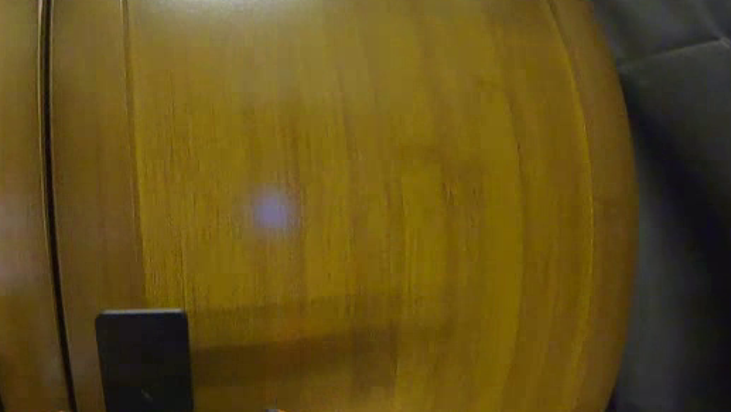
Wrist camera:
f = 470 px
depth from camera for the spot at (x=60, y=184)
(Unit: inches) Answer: Depth: 5.5 in.
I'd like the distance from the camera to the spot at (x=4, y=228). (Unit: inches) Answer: The depth is 5.3 in.
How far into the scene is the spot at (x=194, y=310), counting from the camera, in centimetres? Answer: Maybe 15.5 cm.
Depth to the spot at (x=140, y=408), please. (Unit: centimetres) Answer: Looks like 13.1 cm.
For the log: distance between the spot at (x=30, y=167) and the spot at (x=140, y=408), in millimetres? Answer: I'd say 114 mm.
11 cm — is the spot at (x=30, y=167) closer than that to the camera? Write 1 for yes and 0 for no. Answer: 0
